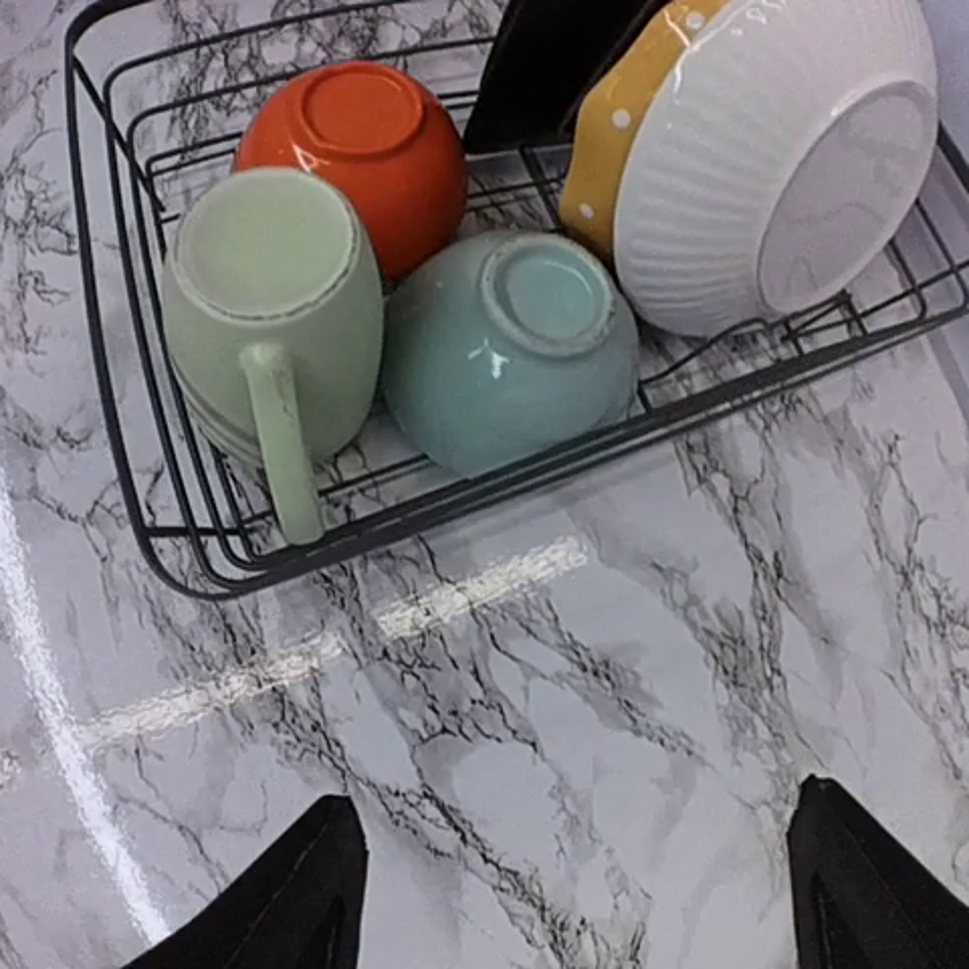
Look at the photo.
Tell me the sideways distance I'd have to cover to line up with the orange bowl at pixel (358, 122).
3.4 inches left.
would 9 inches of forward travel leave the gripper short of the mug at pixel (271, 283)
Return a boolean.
False
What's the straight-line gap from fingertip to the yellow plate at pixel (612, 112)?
8.9 inches.
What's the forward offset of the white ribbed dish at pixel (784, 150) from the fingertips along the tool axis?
7.3 inches.
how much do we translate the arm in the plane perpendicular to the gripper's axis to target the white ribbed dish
3.0 inches right / 3.7 inches up.
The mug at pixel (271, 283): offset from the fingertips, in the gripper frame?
3.3 inches left / 2.3 inches up / 4.8 inches forward.
